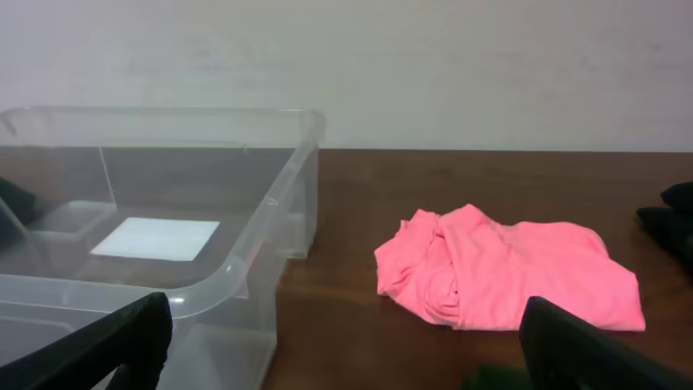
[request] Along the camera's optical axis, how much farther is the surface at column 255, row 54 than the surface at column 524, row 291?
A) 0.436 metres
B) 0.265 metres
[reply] B
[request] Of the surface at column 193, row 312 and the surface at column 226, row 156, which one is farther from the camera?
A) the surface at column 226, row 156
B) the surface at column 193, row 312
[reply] A
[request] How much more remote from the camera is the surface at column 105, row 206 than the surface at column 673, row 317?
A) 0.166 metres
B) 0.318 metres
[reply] A
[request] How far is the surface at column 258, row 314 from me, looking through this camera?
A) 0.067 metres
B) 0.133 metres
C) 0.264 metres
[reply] C
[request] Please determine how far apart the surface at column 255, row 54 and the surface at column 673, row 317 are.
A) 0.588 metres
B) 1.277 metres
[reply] A
